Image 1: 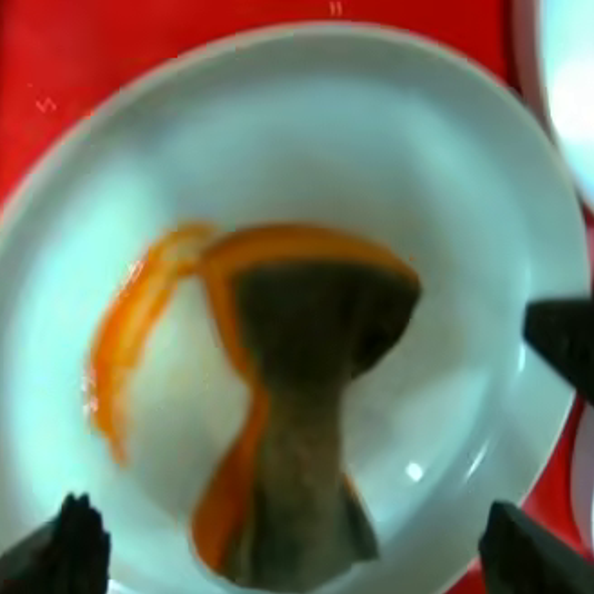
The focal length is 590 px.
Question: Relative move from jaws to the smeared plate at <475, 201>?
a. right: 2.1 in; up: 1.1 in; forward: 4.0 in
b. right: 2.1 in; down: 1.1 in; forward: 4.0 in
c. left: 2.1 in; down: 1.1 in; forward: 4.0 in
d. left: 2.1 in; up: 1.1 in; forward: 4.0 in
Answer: a

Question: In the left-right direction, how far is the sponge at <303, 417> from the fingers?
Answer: Right: 0.1 in.

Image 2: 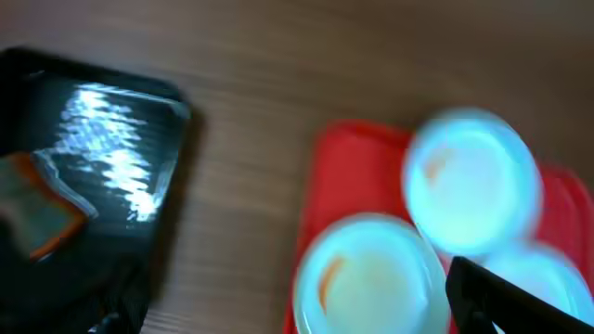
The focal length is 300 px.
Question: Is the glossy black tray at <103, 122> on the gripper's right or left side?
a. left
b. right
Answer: a

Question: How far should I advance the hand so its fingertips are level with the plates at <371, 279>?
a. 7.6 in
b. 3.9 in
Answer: a

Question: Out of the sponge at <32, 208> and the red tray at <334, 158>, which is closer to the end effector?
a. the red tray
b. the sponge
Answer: a

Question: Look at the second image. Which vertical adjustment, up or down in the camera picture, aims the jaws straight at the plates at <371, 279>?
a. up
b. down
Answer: b

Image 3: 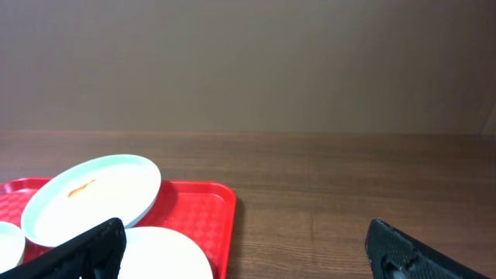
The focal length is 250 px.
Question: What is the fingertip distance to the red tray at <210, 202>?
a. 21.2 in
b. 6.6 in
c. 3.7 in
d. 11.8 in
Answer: d

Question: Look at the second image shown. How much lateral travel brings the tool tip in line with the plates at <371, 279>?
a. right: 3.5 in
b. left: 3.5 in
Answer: a

